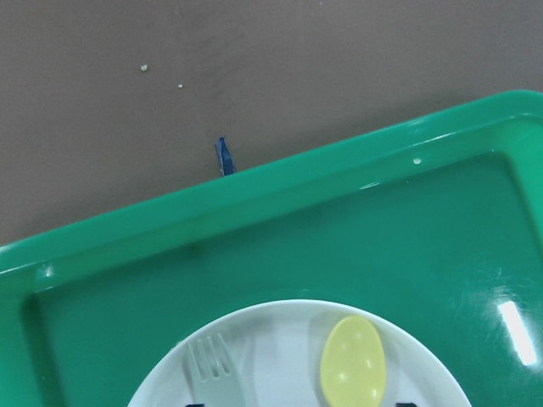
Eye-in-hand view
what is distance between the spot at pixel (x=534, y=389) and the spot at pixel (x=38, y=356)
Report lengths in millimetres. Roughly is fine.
270mm
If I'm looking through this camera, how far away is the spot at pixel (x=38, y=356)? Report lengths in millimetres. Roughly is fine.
210mm
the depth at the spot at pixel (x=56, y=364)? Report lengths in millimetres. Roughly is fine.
212mm
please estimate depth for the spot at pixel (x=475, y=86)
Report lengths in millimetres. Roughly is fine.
235mm
